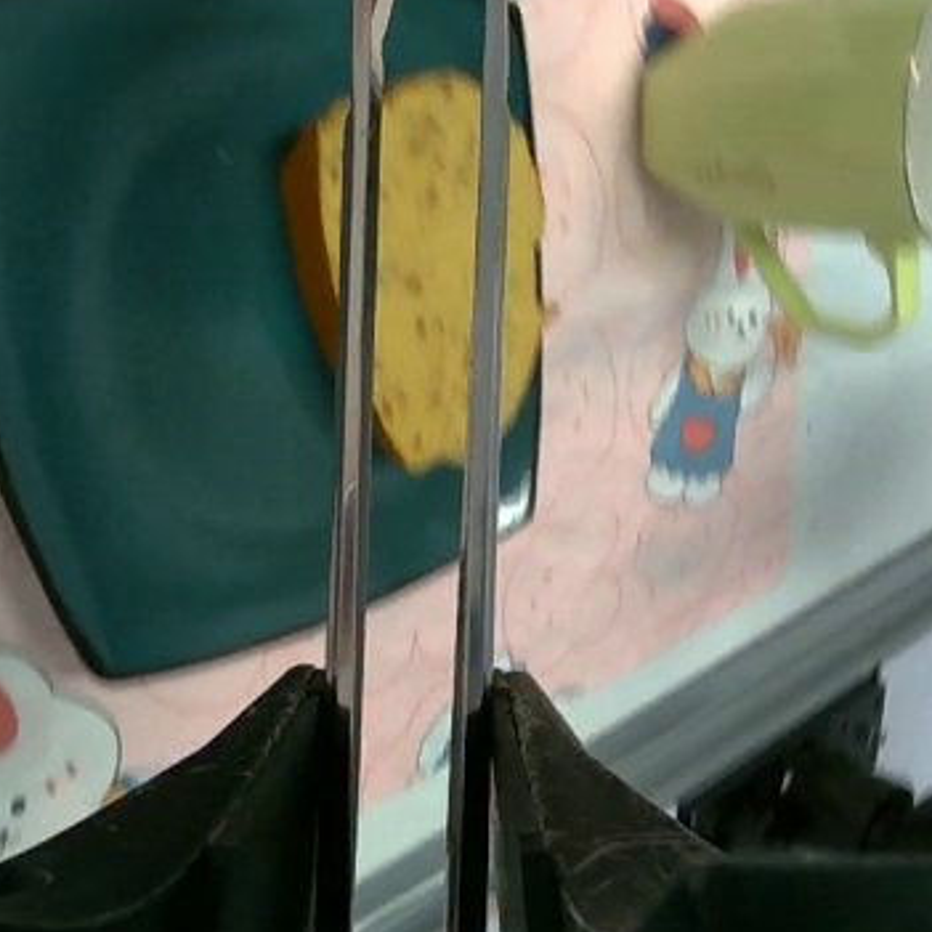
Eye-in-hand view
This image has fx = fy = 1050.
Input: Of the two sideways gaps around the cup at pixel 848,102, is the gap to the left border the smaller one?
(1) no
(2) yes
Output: (1)
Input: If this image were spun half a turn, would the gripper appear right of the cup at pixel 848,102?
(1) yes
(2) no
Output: (1)
